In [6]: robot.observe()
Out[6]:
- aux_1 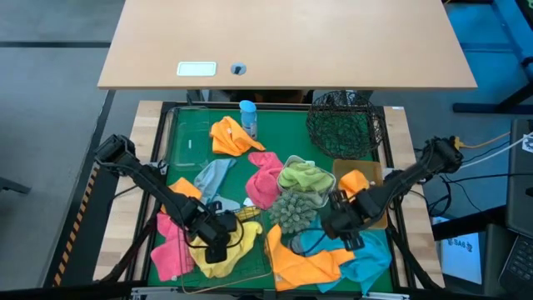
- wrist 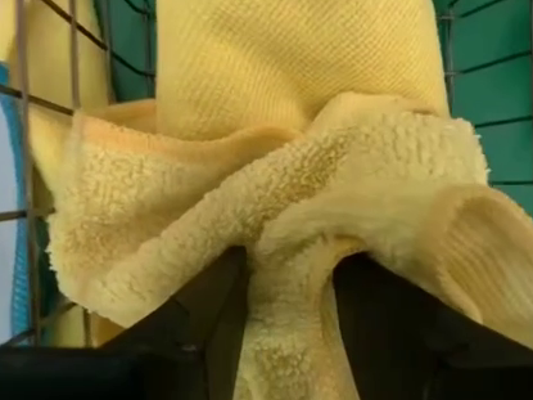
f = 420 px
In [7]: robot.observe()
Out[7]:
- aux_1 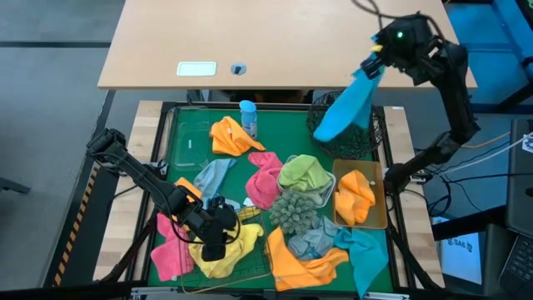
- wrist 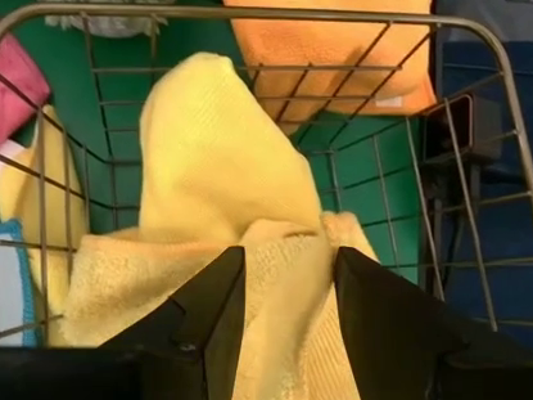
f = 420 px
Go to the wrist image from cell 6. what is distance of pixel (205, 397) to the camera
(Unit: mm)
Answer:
Approx. 60 millimetres.
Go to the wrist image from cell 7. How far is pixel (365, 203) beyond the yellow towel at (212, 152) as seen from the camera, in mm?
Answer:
Approx. 147 millimetres.
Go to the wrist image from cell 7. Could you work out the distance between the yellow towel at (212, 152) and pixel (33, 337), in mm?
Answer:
Approx. 120 millimetres.
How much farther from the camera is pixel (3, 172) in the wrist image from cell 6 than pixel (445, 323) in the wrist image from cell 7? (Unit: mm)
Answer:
64 millimetres.
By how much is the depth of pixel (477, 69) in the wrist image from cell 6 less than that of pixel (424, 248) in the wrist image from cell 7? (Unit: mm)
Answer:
94 millimetres.
